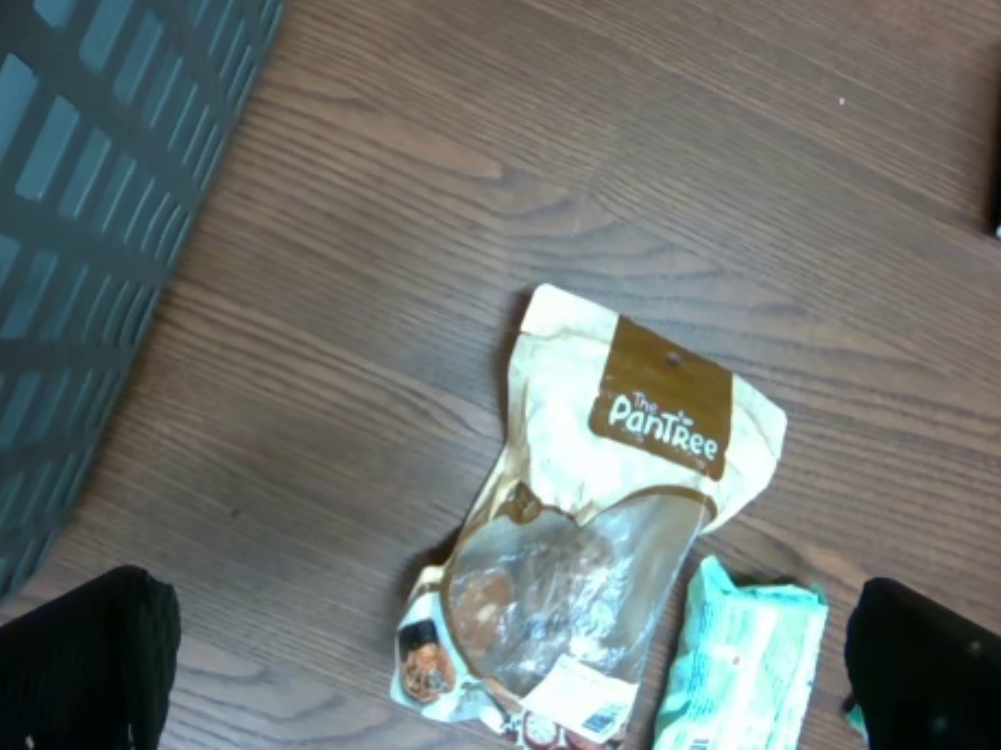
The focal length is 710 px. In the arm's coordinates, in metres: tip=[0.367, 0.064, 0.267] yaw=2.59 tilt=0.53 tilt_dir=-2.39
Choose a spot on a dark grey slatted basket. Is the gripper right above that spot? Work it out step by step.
Dark grey slatted basket: at (27, 94)
Where the gripper would land: (425, 451)
Gap right in the picture ≈ -0.102 m
Gap up in the picture ≈ 0.098 m
Picture right, in the arm's axes = (cos(yaw), sin(yaw)) = (cos(2.59), sin(2.59)) = (-0.852, 0.524)
Picture up, in the arm's axes = (-sin(yaw), cos(yaw)) = (-0.524, -0.852)
Move = gap right * picture right + gap up * picture up = -0.102 * (-0.852, 0.524) + 0.098 * (-0.524, -0.852) = (0.036, -0.137) m
New position = tip + move = (0.367, 0.064) + (0.036, -0.137) = (0.403, -0.073) m
Distance to move = sqrt(0.036^2 + (-0.137)^2) = 0.142 m
Lined up (within 0.02 m)? 0.142 >= 0.02, so no
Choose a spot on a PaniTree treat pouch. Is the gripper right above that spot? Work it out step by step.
PaniTree treat pouch: at (642, 448)
Where the gripper would land: (425, 451)
Gap right in the picture ≈ 0.099 m
Gap up in the picture ≈ 0.006 m
Picture right, in the arm's axes = (cos(yaw), sin(yaw)) = (cos(2.59), sin(2.59)) = (-0.852, 0.524)
Picture up, in the arm's axes = (-sin(yaw), cos(yaw)) = (-0.524, -0.852)
Move = gap right * picture right + gap up * picture up = 0.099 * (-0.852, 0.524) + 0.006 * (-0.524, -0.852) = (-0.087, 0.047) m
New position = tip + move = (0.367, 0.064) + (-0.087, 0.047) = (0.280, 0.111) m
Distance to move = sqrt((-0.087)^2 + 0.047^2) = 0.099 m
Lined up (within 0.02 m)? 0.099 >= 0.02, so no
